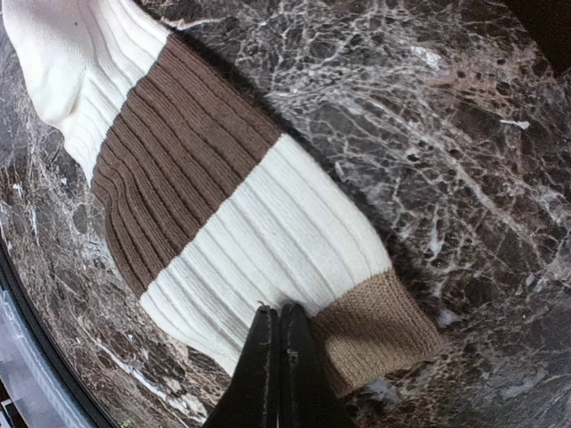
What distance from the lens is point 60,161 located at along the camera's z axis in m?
0.148

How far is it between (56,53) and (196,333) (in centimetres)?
16.4

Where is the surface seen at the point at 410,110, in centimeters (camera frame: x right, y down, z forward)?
(3.5, -2.7, 7.1)

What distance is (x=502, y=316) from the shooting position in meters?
0.065

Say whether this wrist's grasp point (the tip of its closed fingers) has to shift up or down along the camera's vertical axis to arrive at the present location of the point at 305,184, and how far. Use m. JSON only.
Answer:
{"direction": "up", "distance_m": 0.038}

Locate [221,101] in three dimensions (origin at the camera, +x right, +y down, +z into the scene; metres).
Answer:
(-0.017, -0.036, 0.091)

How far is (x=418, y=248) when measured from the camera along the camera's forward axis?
74 millimetres

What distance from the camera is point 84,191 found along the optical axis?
136 mm

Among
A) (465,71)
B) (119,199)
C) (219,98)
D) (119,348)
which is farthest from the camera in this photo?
(119,348)

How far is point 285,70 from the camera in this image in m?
0.084

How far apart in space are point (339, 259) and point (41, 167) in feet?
0.645

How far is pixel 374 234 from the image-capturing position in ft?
0.253

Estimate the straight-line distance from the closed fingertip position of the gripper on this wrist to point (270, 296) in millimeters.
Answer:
10

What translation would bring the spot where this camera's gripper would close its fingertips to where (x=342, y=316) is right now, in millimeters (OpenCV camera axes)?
(17, -2, 0)

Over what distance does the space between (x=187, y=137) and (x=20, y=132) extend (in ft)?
0.665

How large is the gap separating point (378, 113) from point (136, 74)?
0.094 m

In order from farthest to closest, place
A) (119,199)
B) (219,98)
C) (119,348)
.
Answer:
1. (119,348)
2. (119,199)
3. (219,98)

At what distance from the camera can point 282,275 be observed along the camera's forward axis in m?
0.086

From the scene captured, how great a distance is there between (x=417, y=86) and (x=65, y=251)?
7.57 inches

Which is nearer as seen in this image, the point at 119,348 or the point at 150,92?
the point at 150,92

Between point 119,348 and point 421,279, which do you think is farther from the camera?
point 119,348

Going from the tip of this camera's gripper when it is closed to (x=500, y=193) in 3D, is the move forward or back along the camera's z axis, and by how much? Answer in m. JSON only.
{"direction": "back", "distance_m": 0.017}

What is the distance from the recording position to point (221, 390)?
0.109 metres

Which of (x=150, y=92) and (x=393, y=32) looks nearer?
(x=393, y=32)

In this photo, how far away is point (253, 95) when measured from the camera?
90 millimetres

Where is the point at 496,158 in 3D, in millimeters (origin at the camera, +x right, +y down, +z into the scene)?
(55, -14, 63)

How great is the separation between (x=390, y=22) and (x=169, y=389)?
17.0 centimetres
